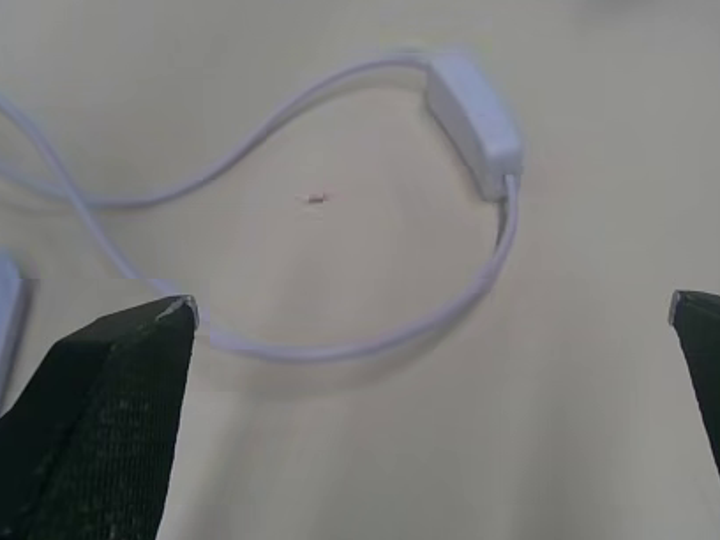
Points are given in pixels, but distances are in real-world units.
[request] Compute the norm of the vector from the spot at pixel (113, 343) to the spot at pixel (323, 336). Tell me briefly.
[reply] About 133 mm.
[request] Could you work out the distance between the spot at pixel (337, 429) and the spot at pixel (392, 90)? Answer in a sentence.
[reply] The distance is about 142 mm.
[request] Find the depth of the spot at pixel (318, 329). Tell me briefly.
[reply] 212 mm.
